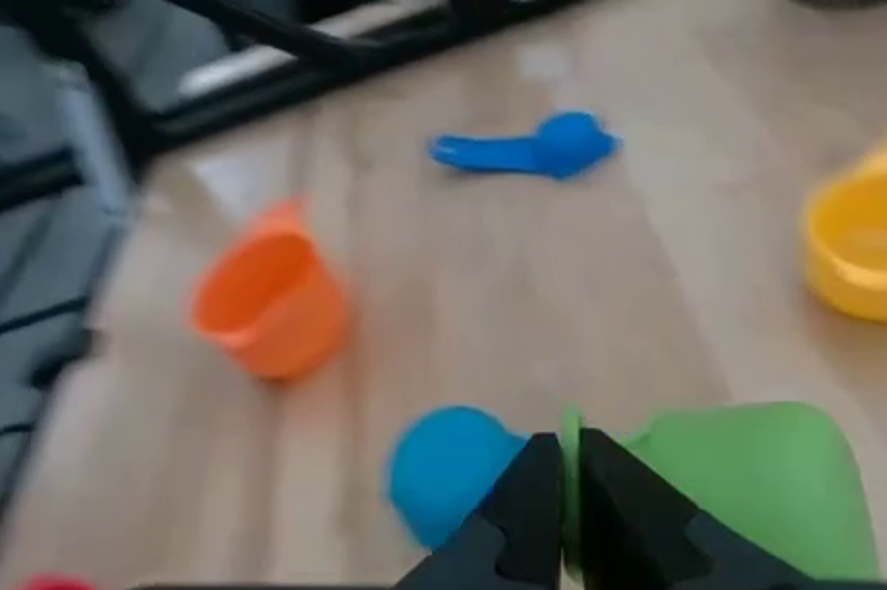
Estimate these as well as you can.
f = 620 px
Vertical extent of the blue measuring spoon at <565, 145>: 2.1 cm
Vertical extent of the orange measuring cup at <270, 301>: 5.4 cm
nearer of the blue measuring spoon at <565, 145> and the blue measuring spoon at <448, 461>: The blue measuring spoon at <448, 461>
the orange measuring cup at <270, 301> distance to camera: 38.7 cm
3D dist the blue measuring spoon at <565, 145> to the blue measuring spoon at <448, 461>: 24.5 cm
